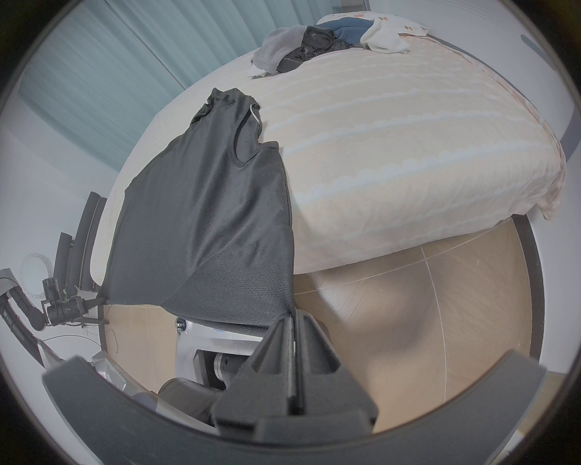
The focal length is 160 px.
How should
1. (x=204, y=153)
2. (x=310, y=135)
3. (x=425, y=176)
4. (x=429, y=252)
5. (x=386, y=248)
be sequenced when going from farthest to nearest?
(x=429, y=252) → (x=204, y=153) → (x=386, y=248) → (x=310, y=135) → (x=425, y=176)

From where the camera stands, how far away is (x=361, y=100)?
196 millimetres

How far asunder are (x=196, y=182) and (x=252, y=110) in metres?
0.177

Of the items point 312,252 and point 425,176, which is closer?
point 425,176

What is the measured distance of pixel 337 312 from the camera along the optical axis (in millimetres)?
483

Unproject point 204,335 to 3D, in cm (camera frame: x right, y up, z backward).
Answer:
(-22.0, -26.4, -32.7)

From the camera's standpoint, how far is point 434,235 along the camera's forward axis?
8.90 inches

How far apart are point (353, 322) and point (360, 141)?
0.516 m

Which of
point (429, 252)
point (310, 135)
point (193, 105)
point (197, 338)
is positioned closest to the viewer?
point (310, 135)

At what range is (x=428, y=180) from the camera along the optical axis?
0.141 metres

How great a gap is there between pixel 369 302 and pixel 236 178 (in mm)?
522

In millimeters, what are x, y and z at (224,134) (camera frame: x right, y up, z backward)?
(-130, 193, -264)

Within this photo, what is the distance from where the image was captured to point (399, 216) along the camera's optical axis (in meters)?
0.171

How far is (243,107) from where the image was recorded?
28.1 cm

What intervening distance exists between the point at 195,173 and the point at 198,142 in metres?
0.118

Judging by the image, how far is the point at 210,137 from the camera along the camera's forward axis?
10.74 inches

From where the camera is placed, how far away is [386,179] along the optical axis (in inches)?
5.99

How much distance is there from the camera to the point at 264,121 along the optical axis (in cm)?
24.8

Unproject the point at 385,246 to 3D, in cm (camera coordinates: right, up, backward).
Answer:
(15.1, -2.1, -22.6)

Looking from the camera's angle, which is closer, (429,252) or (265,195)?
(265,195)

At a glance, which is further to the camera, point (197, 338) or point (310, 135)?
point (197, 338)

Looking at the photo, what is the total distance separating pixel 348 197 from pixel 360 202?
0.048 feet

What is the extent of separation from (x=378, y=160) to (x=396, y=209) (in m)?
0.060
